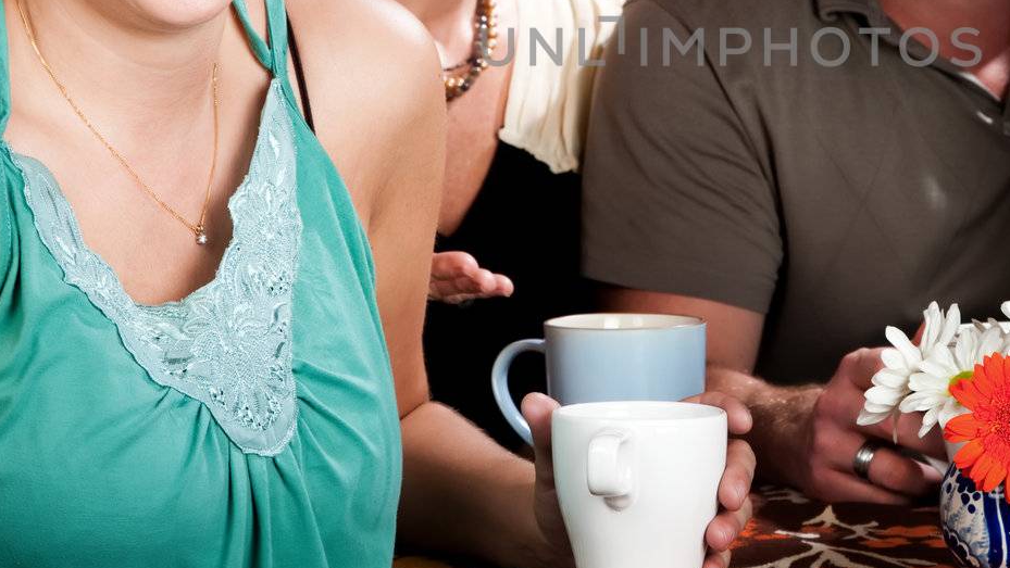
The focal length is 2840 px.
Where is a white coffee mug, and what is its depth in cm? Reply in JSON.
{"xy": [637, 503], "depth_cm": 129.1}
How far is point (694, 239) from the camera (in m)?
1.870
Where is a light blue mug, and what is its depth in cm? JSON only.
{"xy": [610, 361], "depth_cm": 142.8}
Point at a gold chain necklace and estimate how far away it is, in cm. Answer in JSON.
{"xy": [140, 181], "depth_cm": 144.7}
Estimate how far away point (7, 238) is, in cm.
135.2
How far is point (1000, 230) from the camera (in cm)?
190.9
